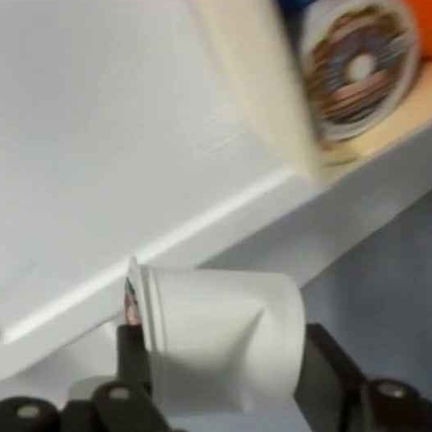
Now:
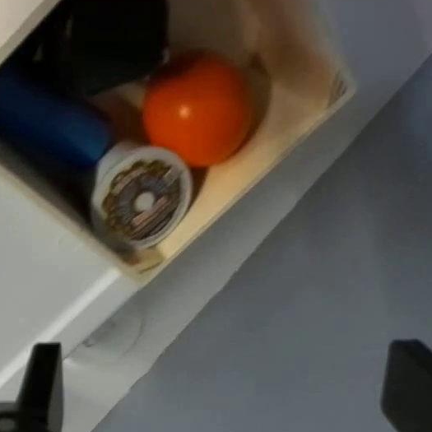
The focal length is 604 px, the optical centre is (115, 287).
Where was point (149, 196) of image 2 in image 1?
[368, 62]
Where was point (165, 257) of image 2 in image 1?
[361, 155]
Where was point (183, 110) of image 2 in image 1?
out of view
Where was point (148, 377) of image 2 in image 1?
hidden
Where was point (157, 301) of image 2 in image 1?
hidden
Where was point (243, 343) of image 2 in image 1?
hidden
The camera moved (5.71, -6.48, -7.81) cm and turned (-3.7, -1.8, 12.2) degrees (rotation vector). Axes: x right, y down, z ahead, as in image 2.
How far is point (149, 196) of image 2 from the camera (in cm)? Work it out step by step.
In image 1: (368, 62)
Lens distortion: small
With the camera's turn undone = (368, 62) rotated by (3.7, 1.8, -12.2) degrees = (338, -40)
Disparity in y = -40 - 196 = -236 px
Pixels from centre = -40 - 287 = -327 px
Depth = (focal length × move down - pixels from centre × move ahead) / disparity = (604 × (-6.48) - (-327) × (-7.81)) / (-236) = (-3913.92 - 2553.87) / (-236) = -6467.79 / (-236) = 27.4 cm
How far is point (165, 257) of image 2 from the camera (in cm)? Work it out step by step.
In image 1: (361, 155)
Lens distortion: small
With the camera's turn undone = (361, 155) rotated by (3.7, 1.8, -12.2) degrees = (349, 59)
Disparity in y = 59 - 257 = -198 px
Pixels from centre = 59 - 287 = -228 px
Depth = (focal length × move down - pixels from centre × move ahead) / disparity = (604 × (-6.48) - (-228) × (-7.81)) / (-198) = (-3913.92 - 1780.68) / (-198) = -5694.6 / (-198) = 28.8 cm
